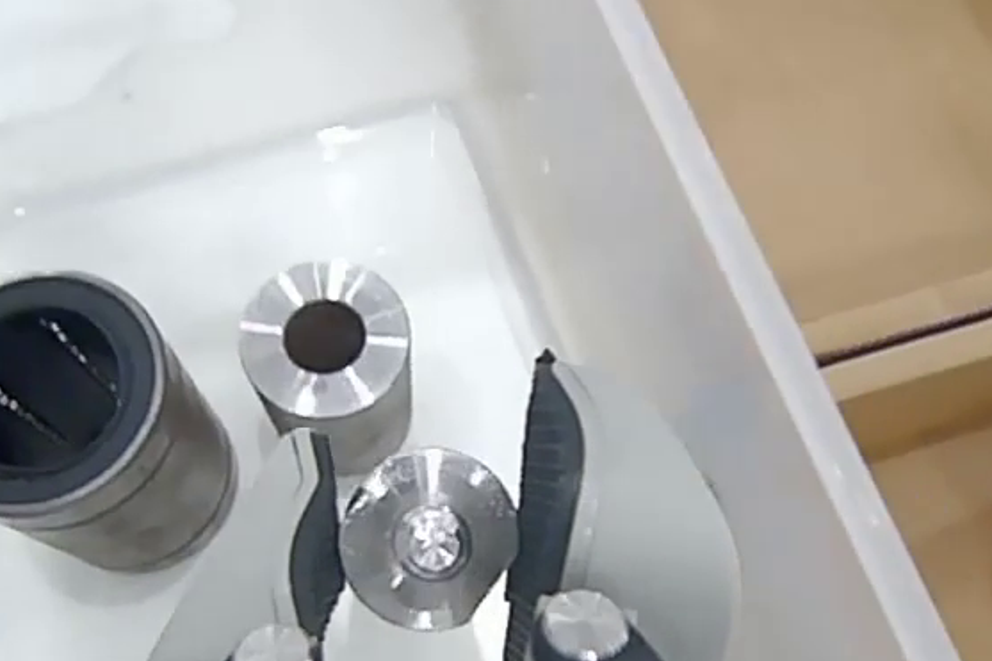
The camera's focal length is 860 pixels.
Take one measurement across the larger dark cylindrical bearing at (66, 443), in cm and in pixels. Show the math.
Actual size ≈ 5.0 cm
Endpoints: (26, 534), (132, 298)
Size in the image = √((132 - 26)² + (534 - 298)²) = 259 px
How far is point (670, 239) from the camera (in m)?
0.16
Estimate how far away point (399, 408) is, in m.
0.21
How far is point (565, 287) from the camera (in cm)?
23.6
